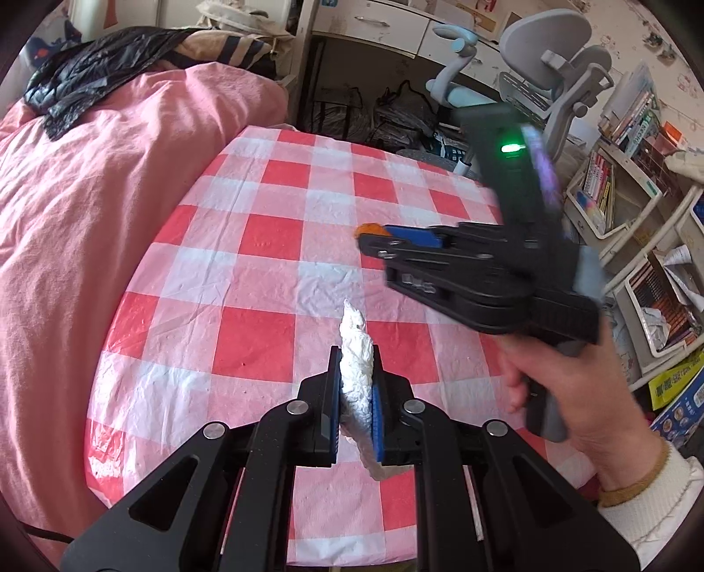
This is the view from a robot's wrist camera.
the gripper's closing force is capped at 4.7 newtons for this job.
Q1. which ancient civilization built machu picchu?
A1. the inca

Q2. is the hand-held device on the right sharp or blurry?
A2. a bit blurry

Q3. How far is it from the red-and-white checked table at x=264, y=273 over to the crumpled white tissue at x=357, y=374?
A3. 15.1 centimeters

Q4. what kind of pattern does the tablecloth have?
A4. it has a red and white checked pattern.

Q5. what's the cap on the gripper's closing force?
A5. the closing force is capped at 4.7 newtons.

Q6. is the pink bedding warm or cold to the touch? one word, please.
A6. unknown

Q7. How far into the scene is the red-and-white checked table at x=264, y=273, counting from the camera?
A7. 21.8 centimeters

